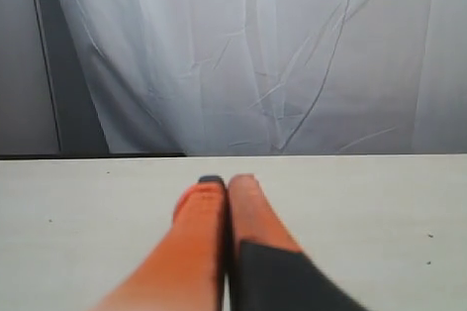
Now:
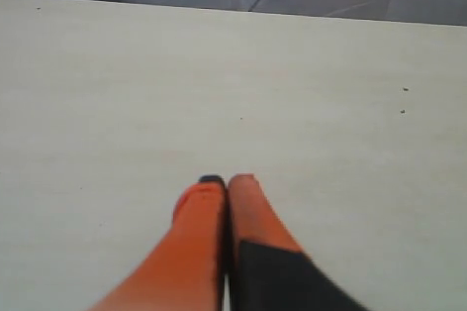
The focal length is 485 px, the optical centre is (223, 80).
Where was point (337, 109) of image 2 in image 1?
[369, 263]
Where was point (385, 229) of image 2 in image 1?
out of view
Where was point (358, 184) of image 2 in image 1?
out of view
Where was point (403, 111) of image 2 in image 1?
[429, 262]
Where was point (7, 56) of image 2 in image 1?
[88, 230]
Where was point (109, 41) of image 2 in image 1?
[168, 203]
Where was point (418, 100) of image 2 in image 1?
[442, 247]
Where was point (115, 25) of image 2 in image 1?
[172, 184]
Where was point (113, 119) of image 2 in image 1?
hidden
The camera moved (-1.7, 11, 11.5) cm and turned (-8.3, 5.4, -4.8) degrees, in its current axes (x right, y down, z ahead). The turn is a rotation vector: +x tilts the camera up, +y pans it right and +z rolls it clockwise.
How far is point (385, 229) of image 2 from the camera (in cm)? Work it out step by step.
In image 1: out of view, so can't triangulate
Depth by eye ~ 36.5 cm
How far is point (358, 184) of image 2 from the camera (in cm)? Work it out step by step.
In image 1: out of view, so can't triangulate
Depth by eye ~ 40.4 cm
